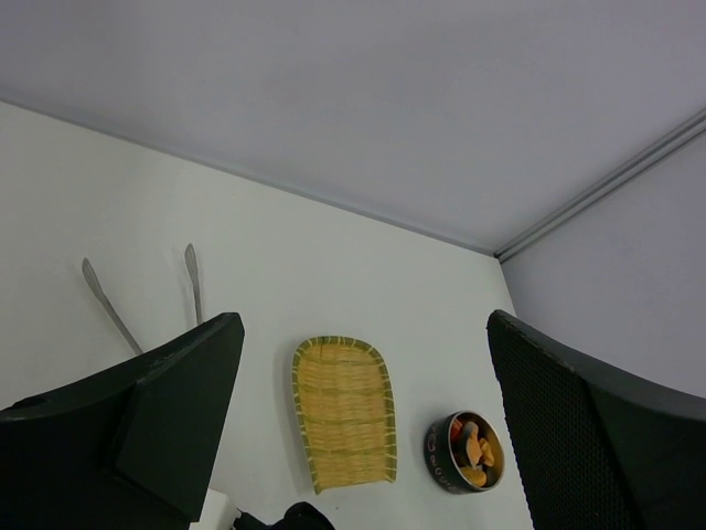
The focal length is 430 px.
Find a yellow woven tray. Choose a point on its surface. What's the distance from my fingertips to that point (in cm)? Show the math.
Where the fingertips would meet: at (361, 321), depth ≈ 14.9 cm
Yellow woven tray: at (344, 403), depth ≈ 64.7 cm
Forward = object depth - fingertip depth = 64.7 - 14.9 = 49.8 cm
Right of the fingertips ≈ -2.2 cm
Down from the fingertips ≈ 18.8 cm
Straight-line distance = sqrt(forward^2 + right^2 + down^2) = sqrt(49.8^2 + (-2.2)^2 + 18.8^2) = 53.3 cm
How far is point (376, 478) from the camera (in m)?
0.591
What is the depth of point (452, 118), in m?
0.746
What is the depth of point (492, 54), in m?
0.648
